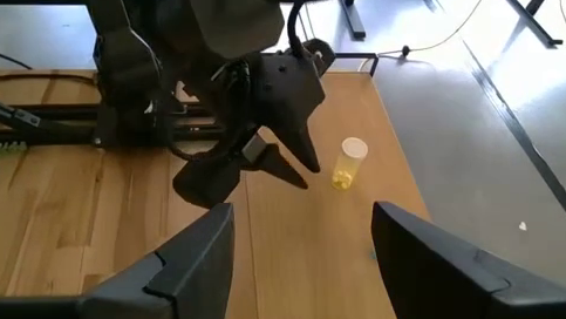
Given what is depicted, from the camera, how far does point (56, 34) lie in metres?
2.068

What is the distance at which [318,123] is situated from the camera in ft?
1.580

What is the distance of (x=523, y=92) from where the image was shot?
2218 millimetres

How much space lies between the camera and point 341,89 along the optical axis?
0.525m

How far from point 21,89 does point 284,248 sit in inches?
22.88

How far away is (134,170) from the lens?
0.581 metres

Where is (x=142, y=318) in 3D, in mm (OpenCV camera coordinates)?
(-17, 19, 46)

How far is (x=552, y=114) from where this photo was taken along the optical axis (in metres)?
2.117

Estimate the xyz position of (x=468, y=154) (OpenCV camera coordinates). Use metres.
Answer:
(0.899, -0.026, 1.857)

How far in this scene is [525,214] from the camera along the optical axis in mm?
1672

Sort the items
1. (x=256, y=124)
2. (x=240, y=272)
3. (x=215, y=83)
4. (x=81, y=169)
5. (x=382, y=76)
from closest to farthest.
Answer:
(x=215, y=83) → (x=256, y=124) → (x=240, y=272) → (x=81, y=169) → (x=382, y=76)

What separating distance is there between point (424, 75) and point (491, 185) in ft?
2.527

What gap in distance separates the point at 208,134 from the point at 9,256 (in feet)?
1.049

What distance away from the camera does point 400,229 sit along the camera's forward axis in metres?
0.088

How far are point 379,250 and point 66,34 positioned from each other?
244.5 cm

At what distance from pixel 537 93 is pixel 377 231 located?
2.605m

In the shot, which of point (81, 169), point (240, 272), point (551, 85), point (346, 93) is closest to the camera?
point (240, 272)

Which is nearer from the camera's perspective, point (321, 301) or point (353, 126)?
point (321, 301)

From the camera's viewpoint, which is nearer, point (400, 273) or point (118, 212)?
point (400, 273)

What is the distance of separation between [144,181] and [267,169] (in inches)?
12.73

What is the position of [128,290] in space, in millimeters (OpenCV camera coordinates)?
(-24, 20, 59)

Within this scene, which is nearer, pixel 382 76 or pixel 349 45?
pixel 382 76

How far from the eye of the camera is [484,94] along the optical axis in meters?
2.162
